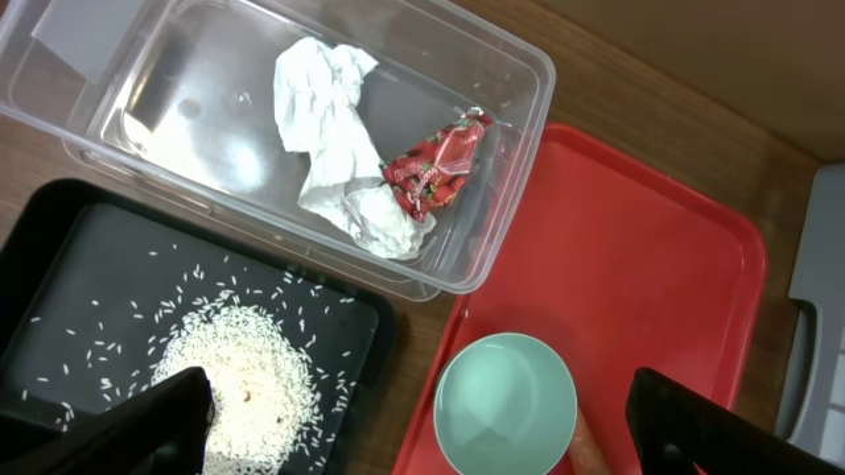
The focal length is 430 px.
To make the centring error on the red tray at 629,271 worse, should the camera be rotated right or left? Left.
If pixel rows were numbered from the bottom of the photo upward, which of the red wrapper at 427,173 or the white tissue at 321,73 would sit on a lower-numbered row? The red wrapper.
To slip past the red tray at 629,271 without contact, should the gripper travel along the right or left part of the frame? Left.
